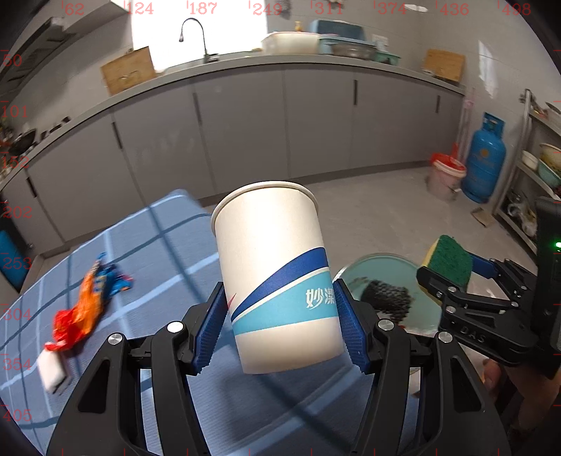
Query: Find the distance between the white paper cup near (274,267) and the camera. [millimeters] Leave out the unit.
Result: 89
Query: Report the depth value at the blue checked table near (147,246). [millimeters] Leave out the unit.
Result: 296
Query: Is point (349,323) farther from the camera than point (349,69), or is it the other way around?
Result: point (349,69)
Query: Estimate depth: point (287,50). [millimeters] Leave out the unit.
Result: 774
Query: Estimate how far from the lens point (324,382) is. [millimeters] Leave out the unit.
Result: 150
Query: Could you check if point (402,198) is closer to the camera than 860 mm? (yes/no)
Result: no
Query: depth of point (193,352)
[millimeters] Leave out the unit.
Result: 64
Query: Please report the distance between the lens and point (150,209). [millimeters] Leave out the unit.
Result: 370
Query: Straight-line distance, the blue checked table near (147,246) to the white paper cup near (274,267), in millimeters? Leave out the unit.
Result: 290
